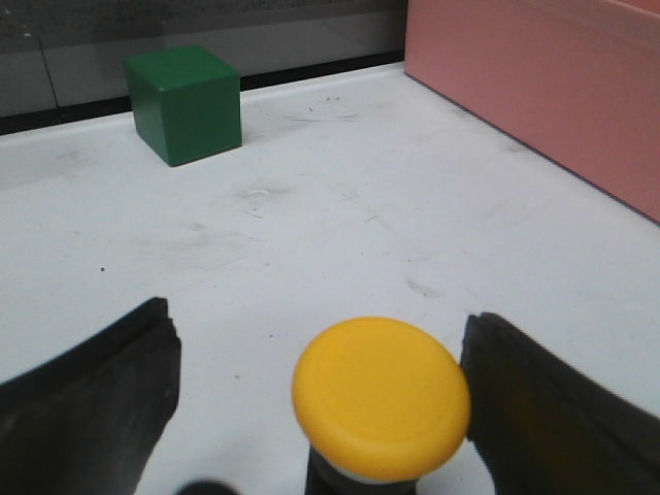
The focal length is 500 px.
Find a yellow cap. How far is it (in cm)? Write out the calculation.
Position in the image: (382, 394)
Opposite edges: (293, 399), (469, 399)
Size in pixels = 469 − 293 = 176 px
Physical size ≈ 3.6 cm
Distance = focal length × physical size ÷ size in pixels = 500 × 3.6 ÷ 176 = 10.2 cm
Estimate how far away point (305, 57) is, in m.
0.407
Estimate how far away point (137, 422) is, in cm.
9.4
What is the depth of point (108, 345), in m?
0.088
